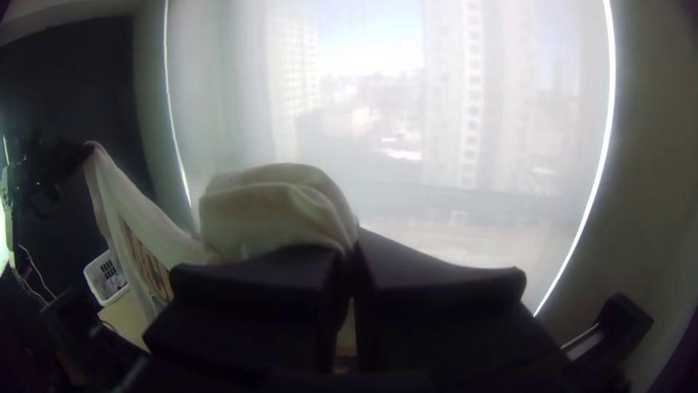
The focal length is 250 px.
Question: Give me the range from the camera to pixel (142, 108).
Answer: 121.9 cm or so.

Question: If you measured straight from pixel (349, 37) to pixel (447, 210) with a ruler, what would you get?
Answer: Around 61.8 cm.

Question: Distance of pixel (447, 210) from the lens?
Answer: 75.4 cm or so.

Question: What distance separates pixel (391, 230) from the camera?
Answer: It's roughly 85.2 cm from the lens.

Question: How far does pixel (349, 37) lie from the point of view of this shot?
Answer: Approximately 67.4 cm.

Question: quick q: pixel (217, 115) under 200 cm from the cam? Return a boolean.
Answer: True

